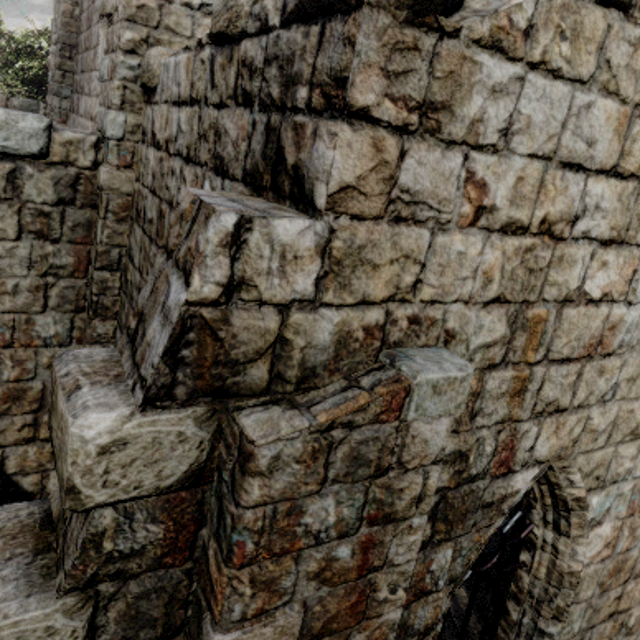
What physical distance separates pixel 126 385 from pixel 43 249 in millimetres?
4778

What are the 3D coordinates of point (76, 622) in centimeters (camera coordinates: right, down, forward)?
(-115, 140, 267)

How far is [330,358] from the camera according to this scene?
289 centimetres

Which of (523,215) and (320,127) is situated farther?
(523,215)

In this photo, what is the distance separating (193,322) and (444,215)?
1.50m

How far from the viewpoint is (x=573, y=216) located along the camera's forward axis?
3520 millimetres

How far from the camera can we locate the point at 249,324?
2.54 m

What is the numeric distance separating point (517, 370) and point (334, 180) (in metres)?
2.18

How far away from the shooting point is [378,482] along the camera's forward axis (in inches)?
116

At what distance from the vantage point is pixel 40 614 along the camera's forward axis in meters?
2.55

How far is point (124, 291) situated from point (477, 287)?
4.83 m

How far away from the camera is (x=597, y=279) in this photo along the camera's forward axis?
13.0 ft

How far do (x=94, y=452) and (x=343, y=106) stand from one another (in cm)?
190

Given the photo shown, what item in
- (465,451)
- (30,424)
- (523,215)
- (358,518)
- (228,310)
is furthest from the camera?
(30,424)

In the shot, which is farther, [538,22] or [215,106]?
[215,106]

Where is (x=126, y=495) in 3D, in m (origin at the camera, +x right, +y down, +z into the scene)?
(-0.89, 0.79, 2.55)

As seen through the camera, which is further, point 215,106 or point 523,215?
point 215,106

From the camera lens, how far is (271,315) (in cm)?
259

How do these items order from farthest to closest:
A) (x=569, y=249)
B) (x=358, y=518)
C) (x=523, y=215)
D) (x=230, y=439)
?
1. (x=569, y=249)
2. (x=523, y=215)
3. (x=358, y=518)
4. (x=230, y=439)

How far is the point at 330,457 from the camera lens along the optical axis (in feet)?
8.83

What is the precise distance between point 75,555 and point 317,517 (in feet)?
3.74

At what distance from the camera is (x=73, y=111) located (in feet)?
42.1

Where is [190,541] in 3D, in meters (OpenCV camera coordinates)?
(-0.67, 1.12, 2.87)
